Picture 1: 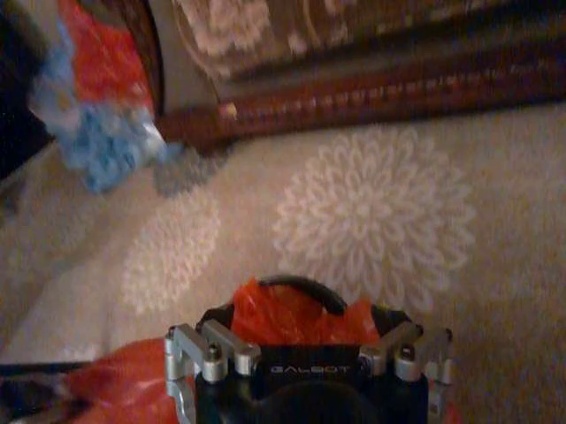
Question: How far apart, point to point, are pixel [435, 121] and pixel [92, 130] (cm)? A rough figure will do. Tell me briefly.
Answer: Straight-line distance, pixel [435, 121] to pixel [92, 130]: 116 centimetres.

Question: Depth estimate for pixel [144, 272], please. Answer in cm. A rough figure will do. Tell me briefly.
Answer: Pixel [144, 272] is at a depth of 83 centimetres.

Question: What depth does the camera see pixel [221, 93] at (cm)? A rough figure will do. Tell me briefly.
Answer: The distance between the lens and pixel [221, 93] is 79 centimetres.

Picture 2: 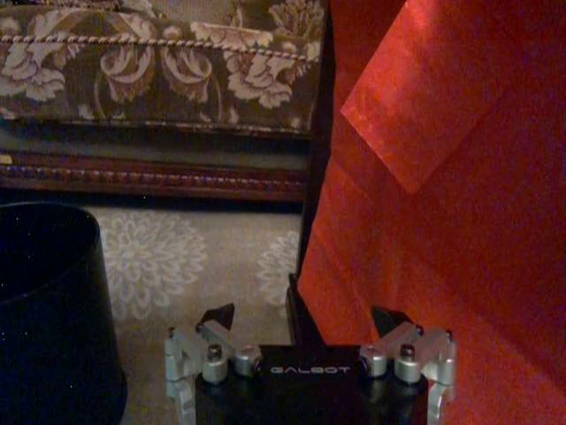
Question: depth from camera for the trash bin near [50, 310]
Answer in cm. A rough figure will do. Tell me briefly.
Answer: Relative to the camera, the trash bin near [50, 310] sits at a depth of 35 centimetres.

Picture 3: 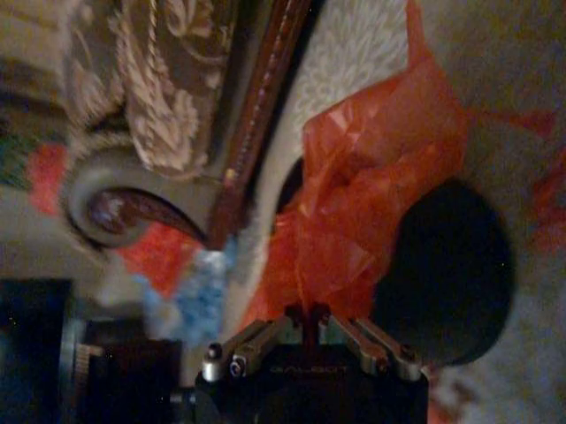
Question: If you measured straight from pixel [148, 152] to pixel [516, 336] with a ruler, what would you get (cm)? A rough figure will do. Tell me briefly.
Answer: The Euclidean distance from pixel [148, 152] to pixel [516, 336] measures 81 centimetres.

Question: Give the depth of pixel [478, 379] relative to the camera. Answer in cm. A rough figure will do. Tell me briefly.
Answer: Pixel [478, 379] appears at a camera distance of 41 centimetres.

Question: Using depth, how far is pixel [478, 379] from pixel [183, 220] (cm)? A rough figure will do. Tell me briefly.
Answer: Pixel [478, 379] and pixel [183, 220] sit about 89 centimetres from each other.

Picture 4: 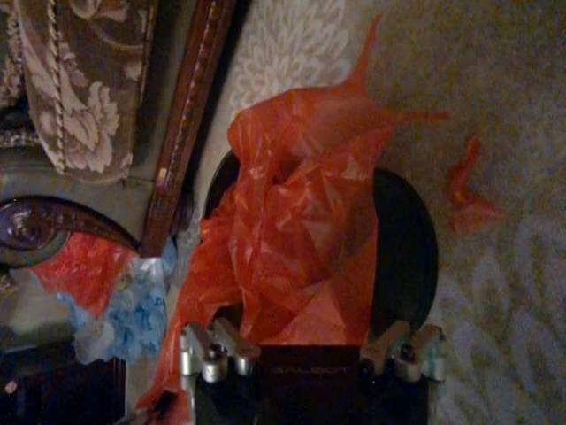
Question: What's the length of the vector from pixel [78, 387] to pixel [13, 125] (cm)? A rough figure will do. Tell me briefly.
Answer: The real-world distance between pixel [78, 387] and pixel [13, 125] is approximately 167 centimetres.

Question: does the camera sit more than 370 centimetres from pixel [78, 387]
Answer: no

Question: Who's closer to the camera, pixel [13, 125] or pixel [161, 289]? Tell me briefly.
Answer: Comparing how far pixel [13, 125] and pixel [161, 289] are from the camera, the nearer is pixel [13, 125].

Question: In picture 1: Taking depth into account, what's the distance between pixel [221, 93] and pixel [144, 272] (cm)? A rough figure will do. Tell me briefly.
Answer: The straight-line distance between pixel [221, 93] and pixel [144, 272] is 44 centimetres.

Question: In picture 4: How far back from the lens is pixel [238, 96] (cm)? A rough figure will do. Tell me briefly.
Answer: The camera sees pixel [238, 96] at a depth of 83 centimetres.

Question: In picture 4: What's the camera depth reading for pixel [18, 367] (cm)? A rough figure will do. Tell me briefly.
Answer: Seen from the camera, pixel [18, 367] lies at a depth of 173 centimetres.

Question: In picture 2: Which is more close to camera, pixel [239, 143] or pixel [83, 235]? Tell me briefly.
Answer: Of the two, pixel [239, 143] and pixel [83, 235], the one nearest the camera is pixel [83, 235].

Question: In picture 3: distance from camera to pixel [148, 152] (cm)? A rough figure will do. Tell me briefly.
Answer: Seen from the camera, pixel [148, 152] lies at a depth of 76 centimetres.

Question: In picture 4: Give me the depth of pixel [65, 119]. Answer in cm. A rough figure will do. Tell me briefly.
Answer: The depth of pixel [65, 119] is 61 centimetres.

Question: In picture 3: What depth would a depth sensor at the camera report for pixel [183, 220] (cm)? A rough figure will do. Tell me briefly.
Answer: Looking through the camera, pixel [183, 220] is about 101 centimetres away.

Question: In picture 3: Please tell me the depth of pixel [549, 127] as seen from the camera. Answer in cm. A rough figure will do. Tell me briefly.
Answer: The distance between the lens and pixel [549, 127] is 36 centimetres.

